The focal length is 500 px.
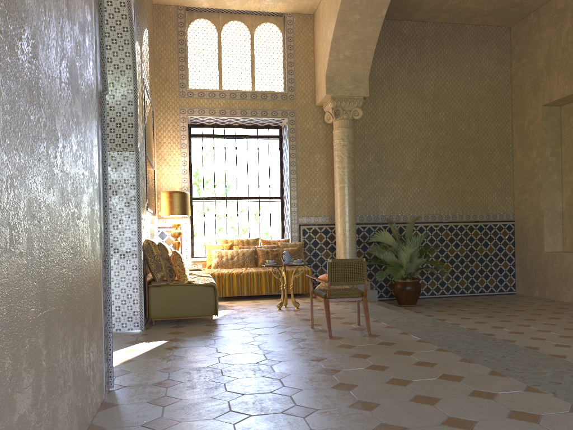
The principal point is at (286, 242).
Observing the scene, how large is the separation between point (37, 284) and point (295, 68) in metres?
12.6

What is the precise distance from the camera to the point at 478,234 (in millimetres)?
15293

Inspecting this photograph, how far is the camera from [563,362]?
6.57m

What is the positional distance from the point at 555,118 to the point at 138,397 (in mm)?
14093

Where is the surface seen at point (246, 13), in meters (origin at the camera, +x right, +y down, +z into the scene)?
(-1.14, -6.53, 14.13)

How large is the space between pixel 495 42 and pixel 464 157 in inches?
147

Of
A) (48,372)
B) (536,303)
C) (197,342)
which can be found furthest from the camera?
(536,303)

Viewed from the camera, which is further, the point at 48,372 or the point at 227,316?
the point at 227,316

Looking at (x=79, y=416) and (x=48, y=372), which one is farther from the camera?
(x=79, y=416)

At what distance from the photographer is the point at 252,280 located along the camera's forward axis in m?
12.6

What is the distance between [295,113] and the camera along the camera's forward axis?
14.2m

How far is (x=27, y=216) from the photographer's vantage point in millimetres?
2727

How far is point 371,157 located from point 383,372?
996 cm

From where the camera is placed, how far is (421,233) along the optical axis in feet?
49.0

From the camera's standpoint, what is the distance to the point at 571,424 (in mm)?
3973

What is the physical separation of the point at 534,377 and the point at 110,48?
7848mm

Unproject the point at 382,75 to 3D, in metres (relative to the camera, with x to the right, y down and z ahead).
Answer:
(2.84, -4.96, 14.68)

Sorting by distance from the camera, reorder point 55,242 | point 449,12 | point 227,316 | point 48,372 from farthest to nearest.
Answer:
point 449,12 → point 227,316 → point 55,242 → point 48,372

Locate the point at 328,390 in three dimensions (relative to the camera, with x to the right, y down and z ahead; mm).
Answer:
(420, 1489, 4993)

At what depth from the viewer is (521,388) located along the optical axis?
193 inches

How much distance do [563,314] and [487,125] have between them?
6.53 metres

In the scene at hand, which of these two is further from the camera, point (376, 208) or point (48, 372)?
point (376, 208)

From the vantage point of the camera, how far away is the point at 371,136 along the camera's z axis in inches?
576
